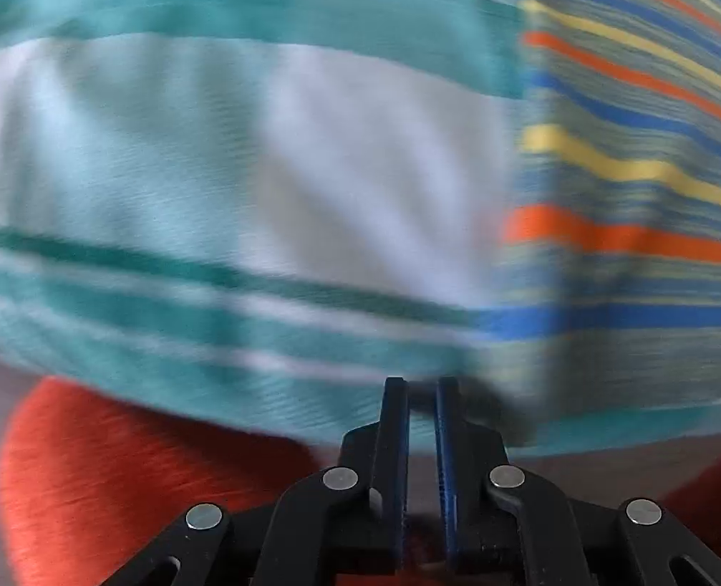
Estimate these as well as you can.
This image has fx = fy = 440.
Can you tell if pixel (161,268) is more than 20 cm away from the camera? nope
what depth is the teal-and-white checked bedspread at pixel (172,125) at approximately 10.6 cm
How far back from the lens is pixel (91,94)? approximately 10.6 cm
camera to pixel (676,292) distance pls approximately 11.4 cm
